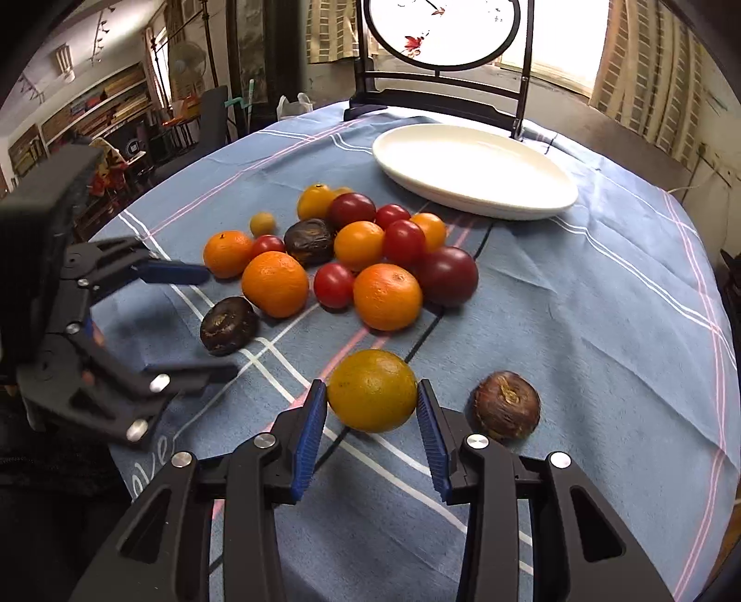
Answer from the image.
> Fingers open to 5 cm. Is the yellow-orange fruit @ (372, 391) narrow enough for them? Answer in JSON.
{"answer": true}
> Tell me whether the yellow-orange fruit @ (372, 391) has to head closer to the camera or farther from the camera to reach the plate @ (472, 168). Answer in JSON.
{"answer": "farther"}
> Relative to the photo, should the plate @ (472, 168) be pushed down or up so it arrives at the yellow-orange fruit @ (372, 391)? Answer in JSON.
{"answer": "down"}
